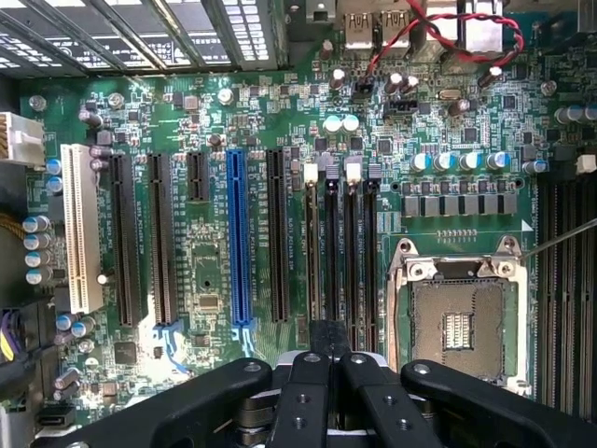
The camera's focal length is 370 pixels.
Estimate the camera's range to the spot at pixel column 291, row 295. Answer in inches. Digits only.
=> 8
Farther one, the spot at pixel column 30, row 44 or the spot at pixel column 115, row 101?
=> spot at pixel column 115, row 101
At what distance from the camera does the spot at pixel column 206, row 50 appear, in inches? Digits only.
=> 7
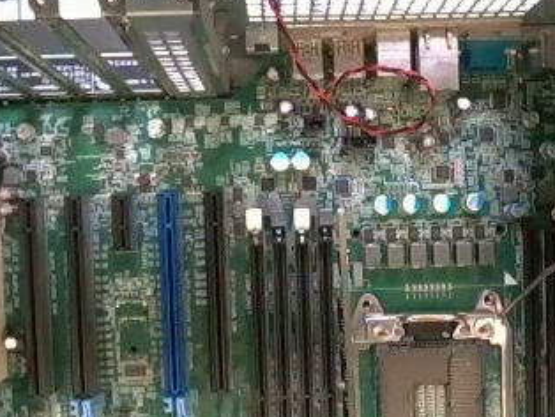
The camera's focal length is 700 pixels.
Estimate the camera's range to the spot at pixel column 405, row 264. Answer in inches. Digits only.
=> 13
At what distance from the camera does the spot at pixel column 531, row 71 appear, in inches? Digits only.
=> 13
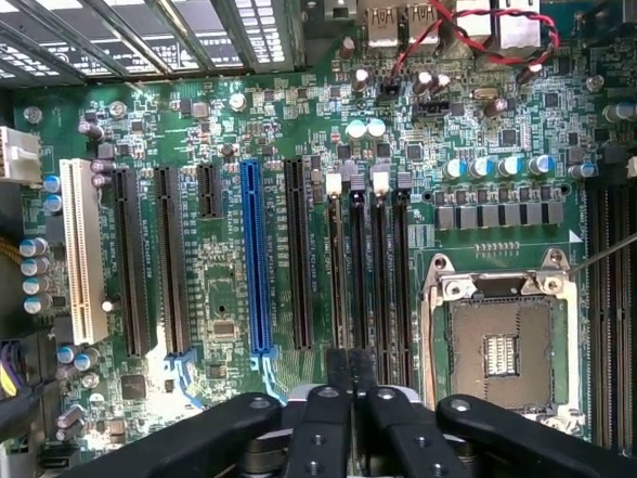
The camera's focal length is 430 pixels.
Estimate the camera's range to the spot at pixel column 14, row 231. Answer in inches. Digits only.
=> 8
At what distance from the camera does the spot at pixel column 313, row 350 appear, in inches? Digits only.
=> 8
